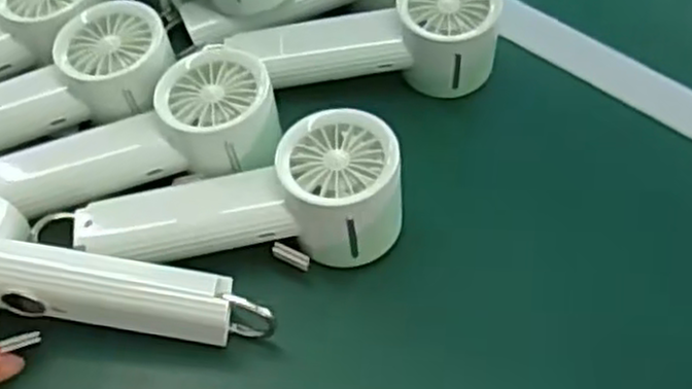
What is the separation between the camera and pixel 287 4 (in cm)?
49.0

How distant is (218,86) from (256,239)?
87 mm

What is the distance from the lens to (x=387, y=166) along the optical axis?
0.382 m

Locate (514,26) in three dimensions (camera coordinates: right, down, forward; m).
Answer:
(0.129, -0.131, 0.585)

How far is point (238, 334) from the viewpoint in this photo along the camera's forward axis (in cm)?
39.3

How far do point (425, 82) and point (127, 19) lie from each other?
7.44 inches

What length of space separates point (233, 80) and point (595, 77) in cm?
30.3

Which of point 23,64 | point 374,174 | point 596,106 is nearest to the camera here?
point 374,174

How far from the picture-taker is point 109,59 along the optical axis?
42.2 cm

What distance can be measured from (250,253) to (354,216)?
0.066m

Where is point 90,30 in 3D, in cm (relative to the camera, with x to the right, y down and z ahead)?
(-15.0, -9.7, 43.6)

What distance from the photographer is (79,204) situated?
40.8cm

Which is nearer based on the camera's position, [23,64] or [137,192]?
[137,192]

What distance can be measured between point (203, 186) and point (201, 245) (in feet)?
0.114

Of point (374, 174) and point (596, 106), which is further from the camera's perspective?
point (596, 106)

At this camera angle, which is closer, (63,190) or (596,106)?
(63,190)

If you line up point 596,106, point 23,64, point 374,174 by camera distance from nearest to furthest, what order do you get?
point 374,174
point 23,64
point 596,106

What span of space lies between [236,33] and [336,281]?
0.176m

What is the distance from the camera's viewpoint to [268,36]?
48.4 centimetres

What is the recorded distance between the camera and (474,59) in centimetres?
46.5

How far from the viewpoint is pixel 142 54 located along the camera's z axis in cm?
41.9

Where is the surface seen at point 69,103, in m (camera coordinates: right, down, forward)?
(-0.160, -0.053, 0.430)

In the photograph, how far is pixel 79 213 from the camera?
0.400 meters
